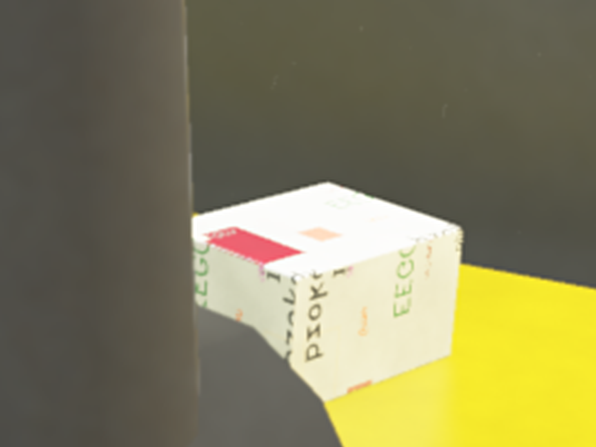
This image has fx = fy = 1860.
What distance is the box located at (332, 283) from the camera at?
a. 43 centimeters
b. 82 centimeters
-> b. 82 centimeters
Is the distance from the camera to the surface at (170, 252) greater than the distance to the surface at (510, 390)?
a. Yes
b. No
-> b. No
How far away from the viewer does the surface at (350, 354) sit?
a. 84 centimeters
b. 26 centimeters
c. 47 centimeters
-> a. 84 centimeters
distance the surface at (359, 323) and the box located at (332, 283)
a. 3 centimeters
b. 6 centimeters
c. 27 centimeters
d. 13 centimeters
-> a. 3 centimeters
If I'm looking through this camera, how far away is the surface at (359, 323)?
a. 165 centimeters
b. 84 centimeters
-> b. 84 centimeters
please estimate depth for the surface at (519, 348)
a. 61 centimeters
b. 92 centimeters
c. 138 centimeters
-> b. 92 centimeters
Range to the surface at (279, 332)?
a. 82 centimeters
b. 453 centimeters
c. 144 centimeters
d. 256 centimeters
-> a. 82 centimeters
